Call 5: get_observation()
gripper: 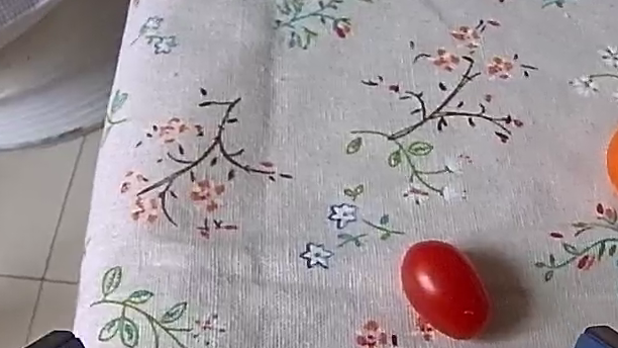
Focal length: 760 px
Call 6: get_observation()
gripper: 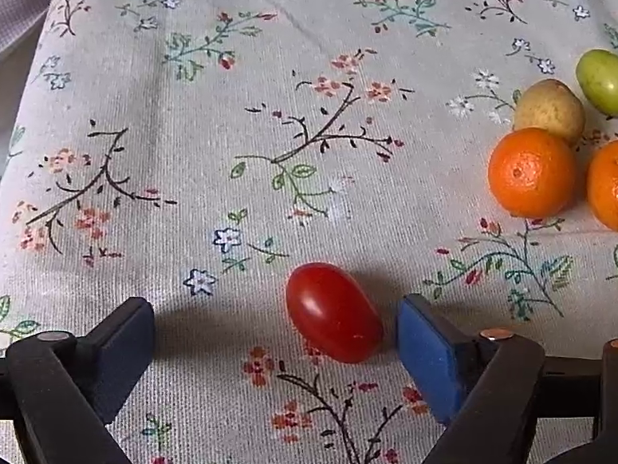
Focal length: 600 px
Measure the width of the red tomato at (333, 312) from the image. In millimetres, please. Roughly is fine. 20 mm
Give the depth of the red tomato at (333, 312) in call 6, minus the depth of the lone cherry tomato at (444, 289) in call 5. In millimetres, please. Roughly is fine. -51 mm
